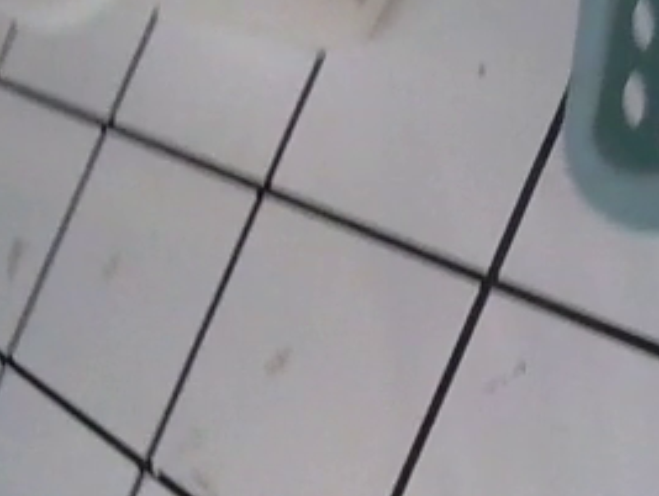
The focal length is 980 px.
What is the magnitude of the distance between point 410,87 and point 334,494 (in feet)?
0.408

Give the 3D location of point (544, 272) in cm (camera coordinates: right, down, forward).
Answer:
(5.7, 0.6, 25.2)

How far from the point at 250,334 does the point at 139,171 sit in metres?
0.095

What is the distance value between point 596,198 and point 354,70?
180 millimetres

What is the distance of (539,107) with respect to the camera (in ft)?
0.882

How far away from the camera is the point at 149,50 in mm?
400

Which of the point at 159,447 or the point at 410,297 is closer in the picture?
the point at 410,297

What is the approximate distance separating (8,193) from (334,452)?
0.725ft

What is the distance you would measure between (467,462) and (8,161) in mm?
274

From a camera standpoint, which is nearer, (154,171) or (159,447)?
(159,447)

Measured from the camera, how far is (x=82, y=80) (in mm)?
426

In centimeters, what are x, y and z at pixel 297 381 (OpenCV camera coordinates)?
(-0.9, 4.1, 30.1)

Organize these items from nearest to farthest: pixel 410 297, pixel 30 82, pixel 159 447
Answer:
pixel 410 297 < pixel 159 447 < pixel 30 82

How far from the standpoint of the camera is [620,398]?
22.8 cm

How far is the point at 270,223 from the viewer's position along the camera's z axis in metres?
0.328

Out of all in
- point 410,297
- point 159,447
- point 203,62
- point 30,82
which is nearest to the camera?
point 410,297

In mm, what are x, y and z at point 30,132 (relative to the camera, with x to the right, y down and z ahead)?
(-123, -48, 441)

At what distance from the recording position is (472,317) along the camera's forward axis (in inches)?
10.39

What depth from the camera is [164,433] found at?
33.4 cm

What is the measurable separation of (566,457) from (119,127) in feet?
0.779

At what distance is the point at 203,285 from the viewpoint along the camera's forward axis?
1.119 ft

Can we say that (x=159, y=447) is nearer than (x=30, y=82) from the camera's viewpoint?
Yes

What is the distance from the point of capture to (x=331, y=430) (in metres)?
0.286
